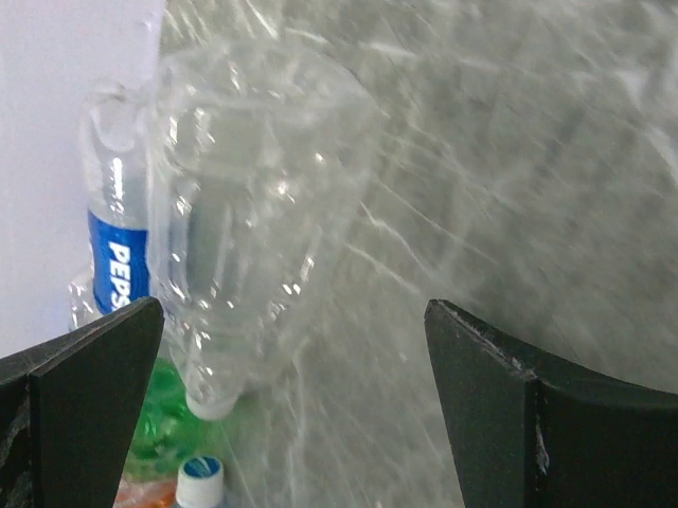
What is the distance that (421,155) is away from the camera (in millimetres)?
151

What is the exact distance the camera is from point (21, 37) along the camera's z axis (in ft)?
0.77

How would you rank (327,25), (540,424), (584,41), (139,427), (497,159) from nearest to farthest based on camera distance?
1. (540,424)
2. (584,41)
3. (497,159)
4. (327,25)
5. (139,427)

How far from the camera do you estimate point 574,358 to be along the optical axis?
0.412ft

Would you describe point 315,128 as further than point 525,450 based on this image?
Yes

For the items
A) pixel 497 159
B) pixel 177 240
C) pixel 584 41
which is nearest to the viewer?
pixel 584 41

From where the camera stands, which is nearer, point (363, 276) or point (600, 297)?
point (600, 297)

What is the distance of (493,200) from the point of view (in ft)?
0.44

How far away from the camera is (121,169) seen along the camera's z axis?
0.23m

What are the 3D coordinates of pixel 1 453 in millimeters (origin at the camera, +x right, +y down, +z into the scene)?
(-55, 32, 71)

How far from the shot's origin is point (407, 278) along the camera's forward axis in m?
0.16

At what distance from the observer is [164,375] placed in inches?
10.97

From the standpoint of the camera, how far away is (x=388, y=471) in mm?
189

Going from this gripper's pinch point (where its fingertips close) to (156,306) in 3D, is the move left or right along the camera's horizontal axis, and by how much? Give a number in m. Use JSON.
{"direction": "left", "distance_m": 0.045}

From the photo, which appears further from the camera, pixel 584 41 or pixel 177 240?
pixel 177 240

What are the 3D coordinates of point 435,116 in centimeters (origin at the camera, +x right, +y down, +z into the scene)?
(3.0, -4.2, 14.4)

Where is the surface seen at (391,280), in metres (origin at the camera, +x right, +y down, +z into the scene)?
(0.019, 0.010, 0.170)

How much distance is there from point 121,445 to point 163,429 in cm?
16.3

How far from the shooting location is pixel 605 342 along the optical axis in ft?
0.39

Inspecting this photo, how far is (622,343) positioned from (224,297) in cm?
14.8

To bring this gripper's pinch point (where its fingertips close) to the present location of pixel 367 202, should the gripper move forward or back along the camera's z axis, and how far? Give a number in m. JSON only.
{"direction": "forward", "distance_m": 0.023}

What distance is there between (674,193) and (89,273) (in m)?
0.36

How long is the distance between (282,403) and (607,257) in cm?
17.8

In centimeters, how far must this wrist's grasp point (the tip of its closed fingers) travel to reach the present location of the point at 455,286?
5.2

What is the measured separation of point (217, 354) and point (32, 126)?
189mm

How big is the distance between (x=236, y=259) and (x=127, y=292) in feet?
0.34

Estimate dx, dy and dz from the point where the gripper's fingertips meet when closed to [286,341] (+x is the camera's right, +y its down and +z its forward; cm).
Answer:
(-1.2, 2.5, 7.8)
